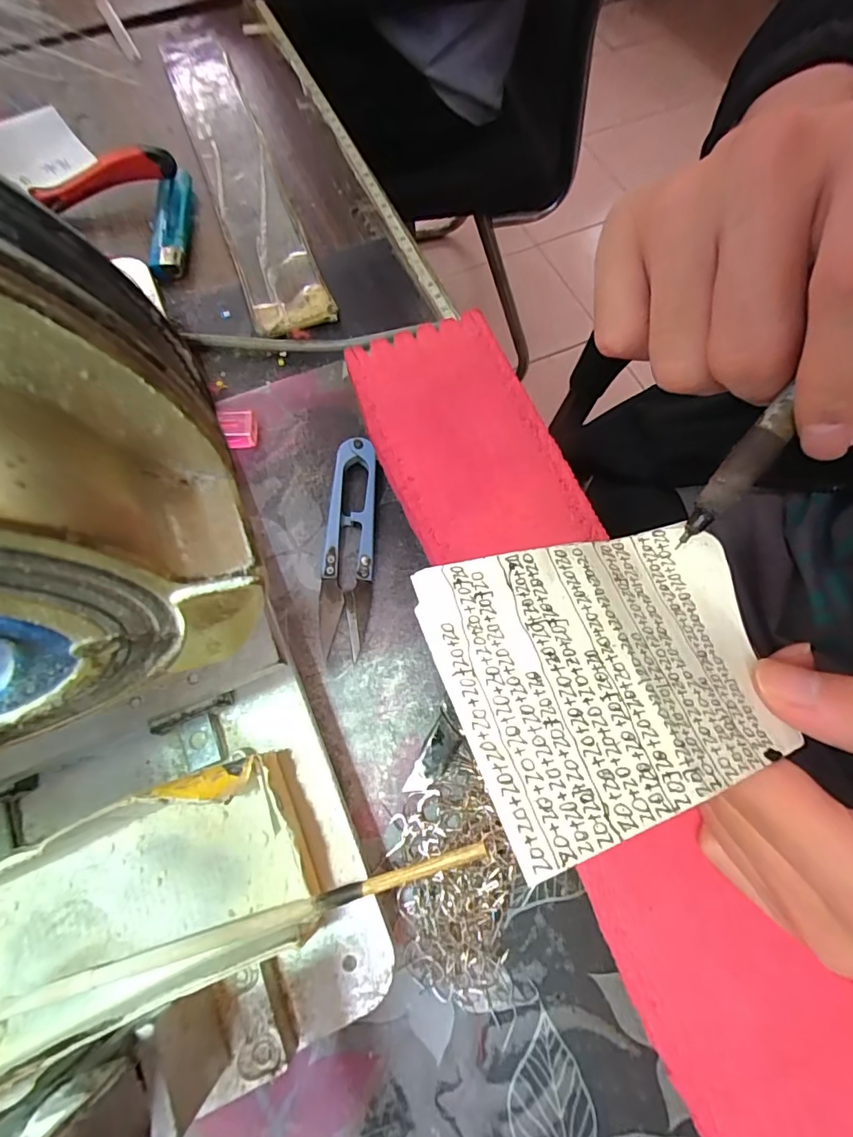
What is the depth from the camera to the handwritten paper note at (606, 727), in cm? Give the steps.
Opposite edges: (457, 562), (581, 864)
Actual size across the line of sight ≈ 8.6 cm
Apparent size = √((581 − 457)² + (864 − 562)²) = 326 px
Focal length ≈ 510 px
Depth = focal length × actual size ÷ apparent size = 510 × 8.6 ÷ 326 = 13.5 cm
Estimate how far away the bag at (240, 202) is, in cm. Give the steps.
Opposite edges: (195, 33), (297, 332)
Actual size across the line of sight ≈ 19.6 cm
Apparent size = √((297 − 195)² + (332 − 33)²) = 316 px
Depth = focal length × actual size ÷ apparent size = 510 × 19.6 ÷ 316 = 31.6 cm
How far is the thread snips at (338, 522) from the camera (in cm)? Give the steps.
Opposite edges: (347, 439), (329, 660)
Actual size across the line of sight ≈ 10.1 cm
Apparent size = √((347 − 329)² + (660 − 439)²) = 222 px
Depth = focal length × actual size ÷ apparent size = 510 × 10.1 ÷ 222 = 23.2 cm
